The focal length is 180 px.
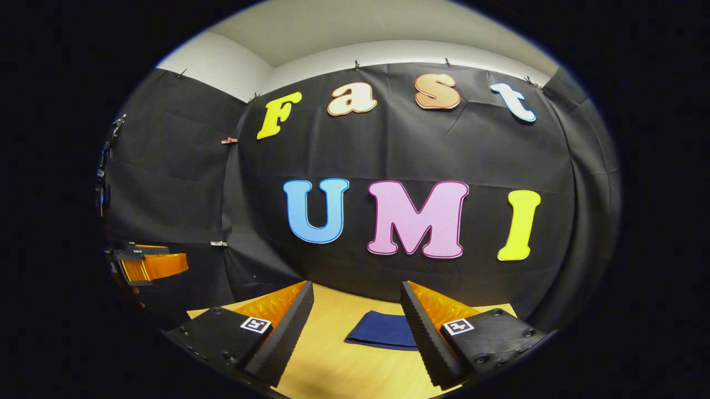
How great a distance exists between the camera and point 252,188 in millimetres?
941

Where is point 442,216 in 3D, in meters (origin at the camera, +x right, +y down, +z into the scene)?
(0.298, 0.050, 0.561)

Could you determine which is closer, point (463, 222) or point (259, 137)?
point (463, 222)

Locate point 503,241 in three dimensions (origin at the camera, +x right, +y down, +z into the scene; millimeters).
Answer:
(532, 156, 462)

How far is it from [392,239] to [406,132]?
471 millimetres

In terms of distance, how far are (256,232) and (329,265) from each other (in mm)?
535

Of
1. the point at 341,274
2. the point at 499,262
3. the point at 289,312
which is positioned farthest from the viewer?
the point at 341,274

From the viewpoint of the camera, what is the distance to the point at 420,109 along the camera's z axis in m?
0.60

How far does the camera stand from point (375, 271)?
2.297 ft

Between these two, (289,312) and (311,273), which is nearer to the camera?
(289,312)

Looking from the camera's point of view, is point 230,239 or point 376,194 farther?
point 230,239

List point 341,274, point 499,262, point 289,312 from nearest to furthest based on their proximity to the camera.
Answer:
1. point 289,312
2. point 499,262
3. point 341,274

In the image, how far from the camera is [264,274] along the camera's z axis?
3.111 feet

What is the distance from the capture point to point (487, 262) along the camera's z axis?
0.49 metres

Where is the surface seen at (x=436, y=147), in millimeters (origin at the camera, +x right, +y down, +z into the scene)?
(297, -238, 581)

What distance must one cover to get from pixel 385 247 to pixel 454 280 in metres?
0.32

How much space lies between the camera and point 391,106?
0.64 metres

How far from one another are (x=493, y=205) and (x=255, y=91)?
182.6 centimetres

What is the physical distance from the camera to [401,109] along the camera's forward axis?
624 millimetres

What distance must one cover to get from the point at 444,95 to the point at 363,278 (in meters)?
0.99

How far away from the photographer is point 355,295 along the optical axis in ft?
2.62

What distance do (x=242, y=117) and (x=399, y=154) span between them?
123.4 centimetres

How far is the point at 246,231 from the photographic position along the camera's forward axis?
960mm
